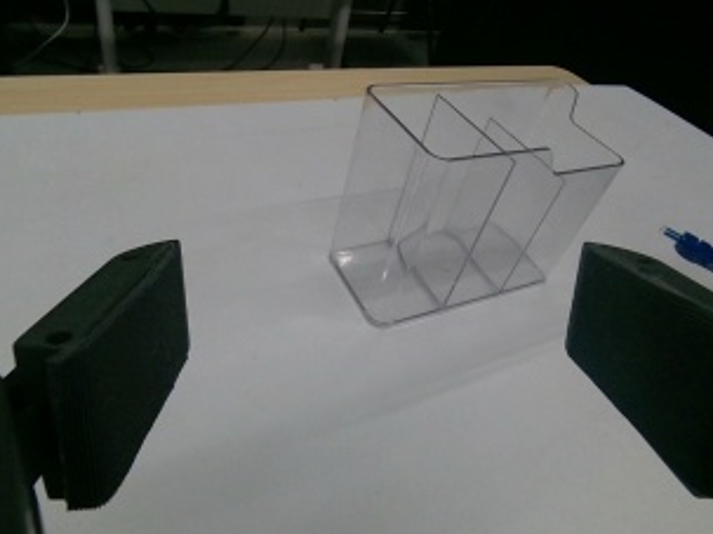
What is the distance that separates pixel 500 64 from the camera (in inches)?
50.14

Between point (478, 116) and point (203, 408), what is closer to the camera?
point (203, 408)

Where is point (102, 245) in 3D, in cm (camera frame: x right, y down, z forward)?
(-13.2, -1.1, 26.1)

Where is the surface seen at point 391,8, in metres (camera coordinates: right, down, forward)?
(0.161, -1.188, 2.334)

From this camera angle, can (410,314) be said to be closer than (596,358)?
No

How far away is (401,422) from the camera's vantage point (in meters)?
0.224

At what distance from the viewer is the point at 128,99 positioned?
1.316 feet

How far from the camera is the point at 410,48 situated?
2.328m

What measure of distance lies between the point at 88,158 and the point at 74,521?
8.59 inches

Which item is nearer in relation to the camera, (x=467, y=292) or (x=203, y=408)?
(x=203, y=408)

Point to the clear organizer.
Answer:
[471, 208]

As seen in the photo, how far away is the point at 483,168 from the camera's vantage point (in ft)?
0.671

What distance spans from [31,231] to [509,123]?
0.856 feet

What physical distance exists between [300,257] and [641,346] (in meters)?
0.215

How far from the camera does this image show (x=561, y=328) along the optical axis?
0.945 ft

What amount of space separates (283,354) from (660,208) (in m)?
0.338

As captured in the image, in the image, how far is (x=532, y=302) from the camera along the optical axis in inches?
11.75

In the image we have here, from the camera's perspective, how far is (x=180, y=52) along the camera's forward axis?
72.28 inches
